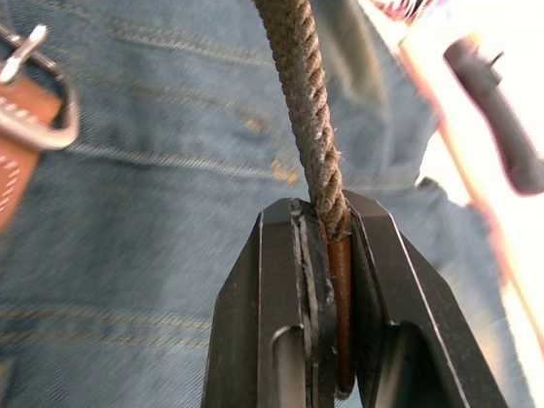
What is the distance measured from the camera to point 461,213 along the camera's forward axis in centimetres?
35.7

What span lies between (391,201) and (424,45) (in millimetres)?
337

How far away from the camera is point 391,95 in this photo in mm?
364

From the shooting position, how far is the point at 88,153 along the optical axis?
14.1cm

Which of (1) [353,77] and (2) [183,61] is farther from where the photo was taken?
(1) [353,77]

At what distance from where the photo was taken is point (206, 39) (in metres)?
0.216

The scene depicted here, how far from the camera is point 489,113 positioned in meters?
0.452

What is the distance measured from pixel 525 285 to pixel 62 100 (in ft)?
1.488

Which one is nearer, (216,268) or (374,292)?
(374,292)

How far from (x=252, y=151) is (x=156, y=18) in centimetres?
8.5

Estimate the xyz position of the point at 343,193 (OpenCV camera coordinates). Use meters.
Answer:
(0.014, -0.002, 0.076)

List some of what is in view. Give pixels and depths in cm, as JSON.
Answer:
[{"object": "buckle", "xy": [56, 137], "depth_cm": 12.9}]

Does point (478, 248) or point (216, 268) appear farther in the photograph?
point (478, 248)

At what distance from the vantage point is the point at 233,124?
19.8 cm

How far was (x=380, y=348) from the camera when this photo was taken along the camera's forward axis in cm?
5.9

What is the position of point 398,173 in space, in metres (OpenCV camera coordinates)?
(0.099, -0.024, 0.297)

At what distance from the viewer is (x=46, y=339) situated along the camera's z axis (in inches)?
4.38

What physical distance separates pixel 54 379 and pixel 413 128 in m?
0.346
